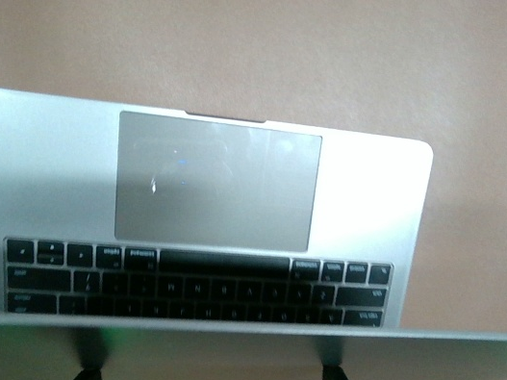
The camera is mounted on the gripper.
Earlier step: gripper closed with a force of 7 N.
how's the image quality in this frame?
It's soft and a bit blurry, with washed-out highlights on the right side.
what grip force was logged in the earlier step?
The logged grip force was 7 N.
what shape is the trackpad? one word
Rectangular
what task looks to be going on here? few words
Possibly handling or closing a laptop
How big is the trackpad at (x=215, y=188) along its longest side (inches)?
5.3 inches.
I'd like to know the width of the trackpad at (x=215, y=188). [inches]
3.3 inches.
